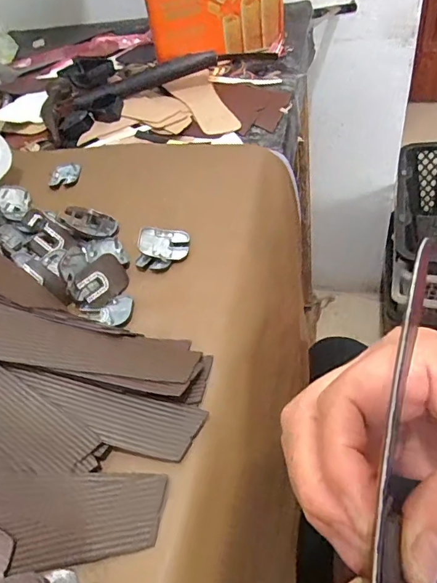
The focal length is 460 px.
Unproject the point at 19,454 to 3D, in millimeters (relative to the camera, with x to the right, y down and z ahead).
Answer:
(-108, 87, 256)

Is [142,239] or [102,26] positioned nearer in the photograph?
[142,239]

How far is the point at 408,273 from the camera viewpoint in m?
0.920

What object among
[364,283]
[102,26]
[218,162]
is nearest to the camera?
[218,162]

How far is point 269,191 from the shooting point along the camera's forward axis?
461 millimetres

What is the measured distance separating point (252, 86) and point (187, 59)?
0.089 metres

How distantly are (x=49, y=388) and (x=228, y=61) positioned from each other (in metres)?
0.517

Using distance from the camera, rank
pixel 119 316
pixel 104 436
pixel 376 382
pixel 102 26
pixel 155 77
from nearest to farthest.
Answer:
pixel 376 382
pixel 104 436
pixel 119 316
pixel 155 77
pixel 102 26

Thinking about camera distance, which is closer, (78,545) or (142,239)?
(78,545)

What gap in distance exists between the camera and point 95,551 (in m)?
0.235

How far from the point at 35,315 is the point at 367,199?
3.116ft

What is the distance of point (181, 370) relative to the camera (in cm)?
28.0

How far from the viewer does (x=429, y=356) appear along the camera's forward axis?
0.185 m

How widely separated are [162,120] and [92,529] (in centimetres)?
42.6

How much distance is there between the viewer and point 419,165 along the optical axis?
1.088 m

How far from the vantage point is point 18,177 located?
0.478 meters

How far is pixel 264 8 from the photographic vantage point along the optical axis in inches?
22.85

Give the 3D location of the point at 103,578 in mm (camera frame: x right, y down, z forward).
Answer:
(-54, 132, 229)

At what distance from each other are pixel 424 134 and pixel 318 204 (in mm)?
1220

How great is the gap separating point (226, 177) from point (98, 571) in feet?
1.142

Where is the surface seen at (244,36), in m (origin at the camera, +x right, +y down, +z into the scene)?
(0.037, -0.355, 0.604)

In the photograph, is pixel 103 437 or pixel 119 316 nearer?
pixel 103 437

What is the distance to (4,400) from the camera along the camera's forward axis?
10.47 inches
